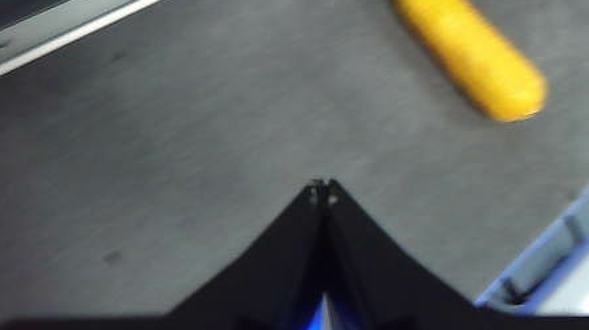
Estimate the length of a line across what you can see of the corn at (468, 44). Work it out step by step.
Real size: about 4.7 cm
Endpoints: (445, 68), (490, 23)
Size in pixels = sqrt((490 - 445)^2 + (68 - 23)^2) = 64 px
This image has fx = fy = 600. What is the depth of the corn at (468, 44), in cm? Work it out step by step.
Depth = focal length * real size / size in pixels = 600 * 4.7 / 64 = 44.1 cm
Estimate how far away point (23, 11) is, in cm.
29.0
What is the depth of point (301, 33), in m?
0.425
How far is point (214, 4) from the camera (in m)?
0.411
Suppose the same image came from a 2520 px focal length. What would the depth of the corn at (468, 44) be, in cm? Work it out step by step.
Depth = focal length * real size / size in pixels = 2520 * 4.7 / 64 = 185.1 cm
